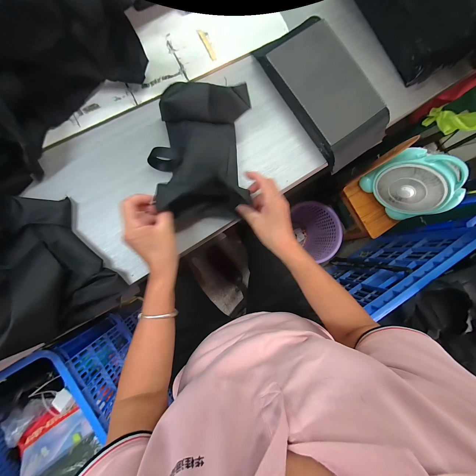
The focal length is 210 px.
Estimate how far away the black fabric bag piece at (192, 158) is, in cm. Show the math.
Edges: (176, 82), (175, 218)
Physical span ≈ 24.0 cm
Span in pixels = √((176 − 175)² + (218 − 82)²) = 136 px
Depth = focal length × physical span ÷ span in pixels = 210 × 24.0 ÷ 136 = 37.1 cm
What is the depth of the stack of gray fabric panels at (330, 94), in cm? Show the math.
Edges: (289, 32), (368, 150)
Physical span ≈ 29.7 cm
Span in pixels = √((368 − 289)² + (150 − 32)²) = 142 px
Depth = focal length × physical span ÷ span in pixels = 210 × 29.7 ÷ 142 = 43.9 cm
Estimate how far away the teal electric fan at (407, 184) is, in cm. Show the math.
Edges: (359, 181), (466, 181)
Physical span ≈ 33.9 cm
Span in pixels = 466 − 359 = 107 px
Depth = focal length × physical span ÷ span in pixels = 210 × 33.9 ÷ 107 = 66.5 cm
